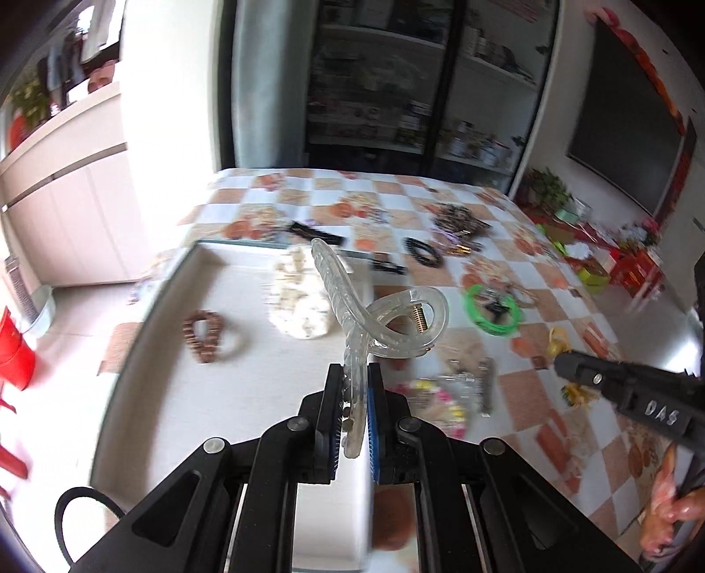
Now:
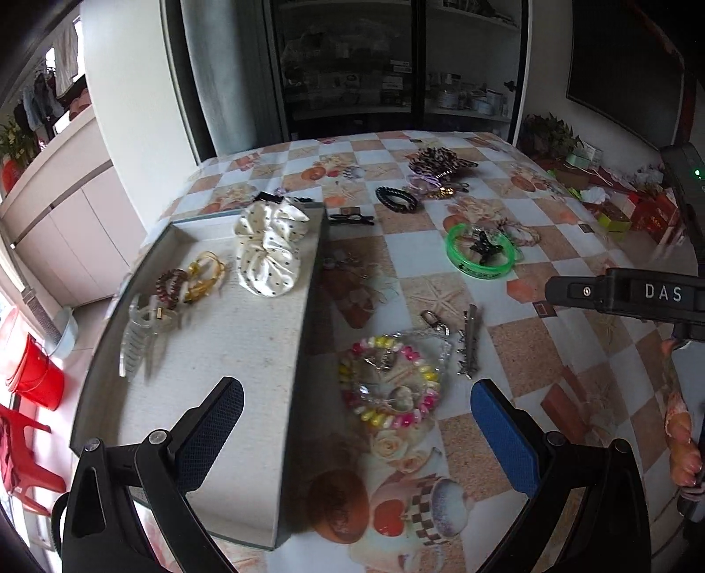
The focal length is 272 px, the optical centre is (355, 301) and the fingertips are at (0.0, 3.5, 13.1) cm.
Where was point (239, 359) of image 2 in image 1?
[291, 402]
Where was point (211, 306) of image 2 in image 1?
[250, 342]
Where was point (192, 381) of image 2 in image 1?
[243, 421]
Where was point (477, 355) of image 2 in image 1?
[490, 398]
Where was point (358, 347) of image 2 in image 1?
[402, 387]
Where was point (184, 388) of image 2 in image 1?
[234, 427]
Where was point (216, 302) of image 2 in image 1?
[254, 338]
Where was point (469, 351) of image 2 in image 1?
[484, 395]
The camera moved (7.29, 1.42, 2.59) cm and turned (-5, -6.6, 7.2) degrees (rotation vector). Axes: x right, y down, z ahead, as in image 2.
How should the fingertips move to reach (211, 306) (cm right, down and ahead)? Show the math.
Match in image 1: (250, 342)
Lens distortion: too large to triangulate
Depth by eye ≈ 22.8 cm
Right of the camera ≈ -13.4 cm
Down from the camera ≈ 0.5 cm
Offset = (right, down, depth) - fingertips = (-13.4, 0.5, 22.8) - (0.0, 3.5, 13.1) = (-13.4, -3.0, 9.7) cm
Between the fingers? no
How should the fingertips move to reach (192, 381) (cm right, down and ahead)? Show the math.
Match in image 1: (243, 421)
Lens distortion: too large to triangulate
Depth by eye ≈ 18.3 cm
Right of the camera ≈ -13.1 cm
Down from the camera ≈ 6.4 cm
Offset = (right, down, depth) - fingertips = (-13.1, 6.4, 18.3) - (0.0, 3.5, 13.1) = (-13.1, 2.9, 5.2) cm
Between the fingers? no
